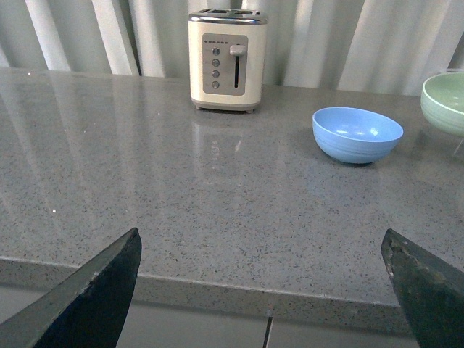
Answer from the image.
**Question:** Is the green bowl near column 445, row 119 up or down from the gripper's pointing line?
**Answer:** down

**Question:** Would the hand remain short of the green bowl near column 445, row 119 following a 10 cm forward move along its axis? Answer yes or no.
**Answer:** yes

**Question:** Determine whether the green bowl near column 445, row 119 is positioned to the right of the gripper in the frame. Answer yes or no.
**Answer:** yes

